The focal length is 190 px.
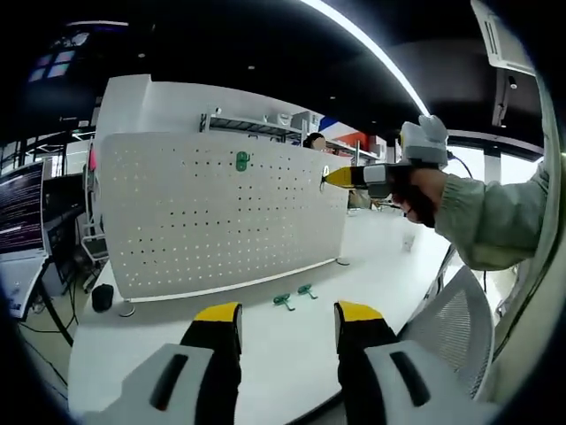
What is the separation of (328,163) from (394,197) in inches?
13.99

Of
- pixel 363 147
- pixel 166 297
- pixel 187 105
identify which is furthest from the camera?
pixel 363 147

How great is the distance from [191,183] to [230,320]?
0.329m

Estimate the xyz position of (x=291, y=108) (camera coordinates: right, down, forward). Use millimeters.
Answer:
(98, -2074, 3183)

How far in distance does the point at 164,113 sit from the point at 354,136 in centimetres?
442.5

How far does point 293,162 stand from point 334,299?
0.367 m

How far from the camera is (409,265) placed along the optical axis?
614mm

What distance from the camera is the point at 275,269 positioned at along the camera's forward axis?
0.517 metres

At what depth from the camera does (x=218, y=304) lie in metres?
0.376

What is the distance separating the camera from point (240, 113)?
8.755 ft

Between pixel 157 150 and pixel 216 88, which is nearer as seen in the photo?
pixel 157 150

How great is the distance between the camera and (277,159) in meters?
0.446

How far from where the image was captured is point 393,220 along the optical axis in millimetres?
1511

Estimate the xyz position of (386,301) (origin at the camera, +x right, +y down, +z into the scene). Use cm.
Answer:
(26.1, 22.2, 40.4)

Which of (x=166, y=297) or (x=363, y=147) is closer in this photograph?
(x=166, y=297)

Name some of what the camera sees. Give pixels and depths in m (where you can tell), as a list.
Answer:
- white table (265,354): 0.254 m
- grey mesh chair (451,319)
- white perforated mounting plate (221,217): 0.397 m

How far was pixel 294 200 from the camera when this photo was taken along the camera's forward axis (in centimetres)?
50.2

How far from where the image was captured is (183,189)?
1.103 ft
